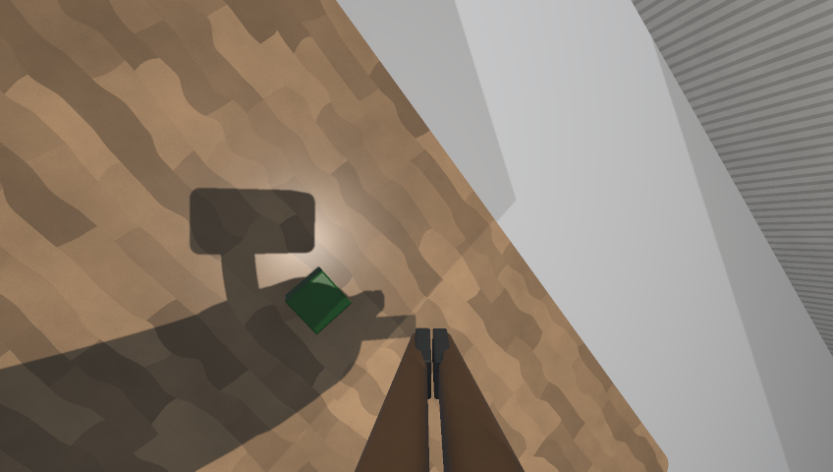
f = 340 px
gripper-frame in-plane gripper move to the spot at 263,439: 10.8 cm left, 9.8 cm down
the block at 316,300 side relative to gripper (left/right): left
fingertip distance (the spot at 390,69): 20.5 cm
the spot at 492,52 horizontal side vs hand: right
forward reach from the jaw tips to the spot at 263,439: 6.8 cm
